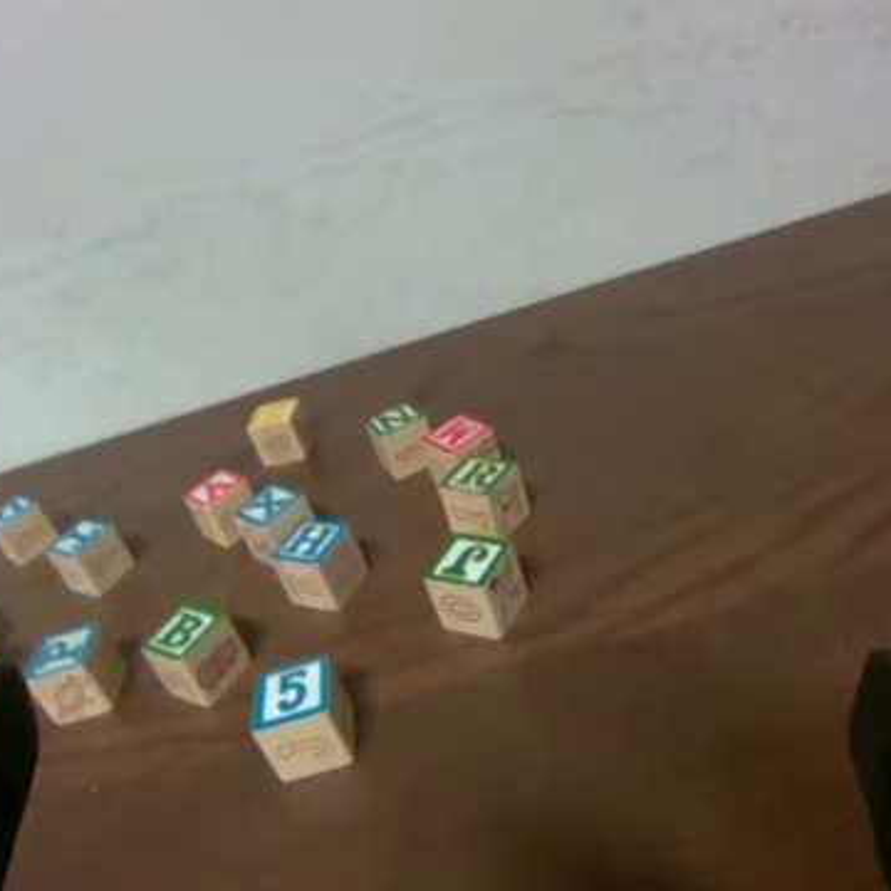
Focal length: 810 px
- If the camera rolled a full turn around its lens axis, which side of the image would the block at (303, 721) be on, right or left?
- Left
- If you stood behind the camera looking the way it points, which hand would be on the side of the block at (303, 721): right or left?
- Left
